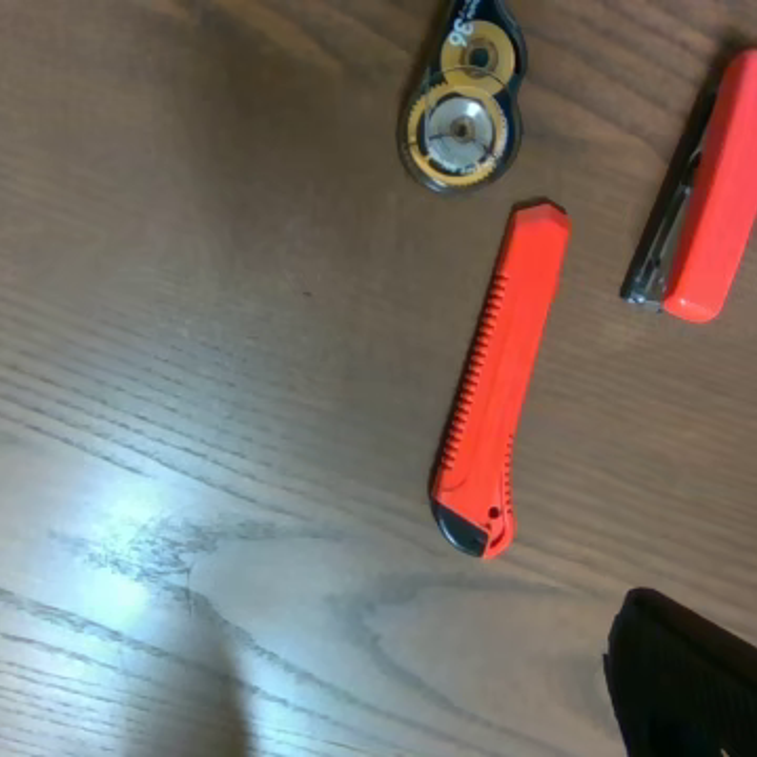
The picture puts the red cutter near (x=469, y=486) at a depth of 0.283 m.
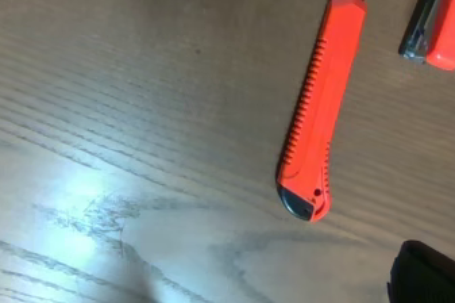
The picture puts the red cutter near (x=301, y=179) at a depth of 0.283 m.
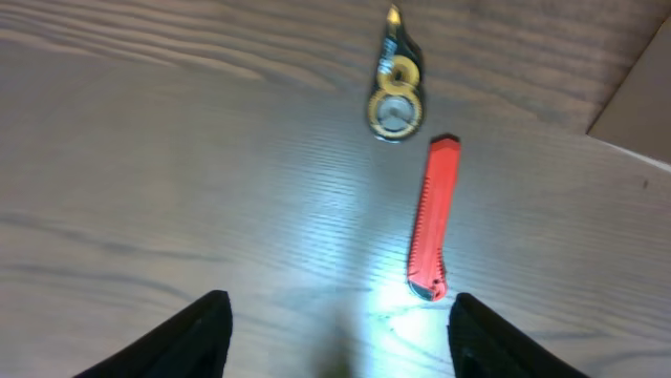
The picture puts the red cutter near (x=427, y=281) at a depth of 0.306 m.
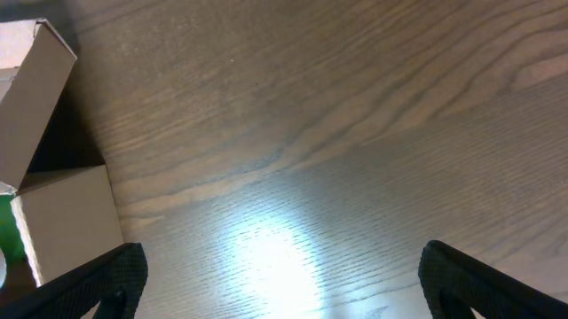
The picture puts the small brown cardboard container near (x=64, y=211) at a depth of 0.238 m.
